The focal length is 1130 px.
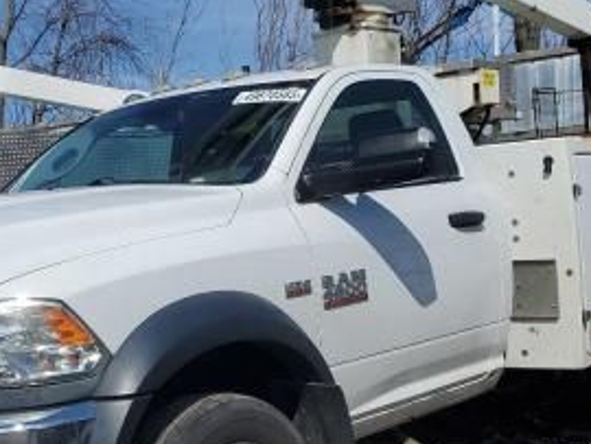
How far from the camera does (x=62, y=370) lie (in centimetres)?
330

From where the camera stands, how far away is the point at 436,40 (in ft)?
58.8

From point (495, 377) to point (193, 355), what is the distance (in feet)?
7.95

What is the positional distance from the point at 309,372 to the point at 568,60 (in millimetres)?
9133

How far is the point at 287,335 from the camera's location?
3.98 meters

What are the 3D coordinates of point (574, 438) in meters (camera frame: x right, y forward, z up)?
(1.66, 6.86, -1.30)

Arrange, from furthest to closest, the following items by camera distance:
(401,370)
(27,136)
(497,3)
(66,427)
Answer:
(27,136) > (497,3) > (401,370) > (66,427)

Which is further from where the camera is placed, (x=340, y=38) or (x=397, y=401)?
(x=340, y=38)

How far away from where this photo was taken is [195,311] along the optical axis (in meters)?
3.66

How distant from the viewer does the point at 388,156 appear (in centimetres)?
455

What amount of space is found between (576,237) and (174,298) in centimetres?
268

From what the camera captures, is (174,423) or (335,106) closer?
(174,423)

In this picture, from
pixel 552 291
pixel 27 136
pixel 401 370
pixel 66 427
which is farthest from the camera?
pixel 27 136

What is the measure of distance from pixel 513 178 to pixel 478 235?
517 mm

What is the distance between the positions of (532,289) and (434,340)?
3.04ft

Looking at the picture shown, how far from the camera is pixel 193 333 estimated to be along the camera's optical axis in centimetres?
359

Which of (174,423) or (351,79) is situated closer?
(174,423)

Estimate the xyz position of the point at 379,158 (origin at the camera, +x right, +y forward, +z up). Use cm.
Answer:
(33, 454, 25)

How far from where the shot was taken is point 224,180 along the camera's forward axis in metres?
4.40

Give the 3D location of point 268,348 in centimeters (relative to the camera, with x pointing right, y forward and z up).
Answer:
(-10, 396, -45)

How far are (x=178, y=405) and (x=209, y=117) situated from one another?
62.4 inches

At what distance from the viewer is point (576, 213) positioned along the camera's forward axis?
5.67m

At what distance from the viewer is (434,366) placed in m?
5.03
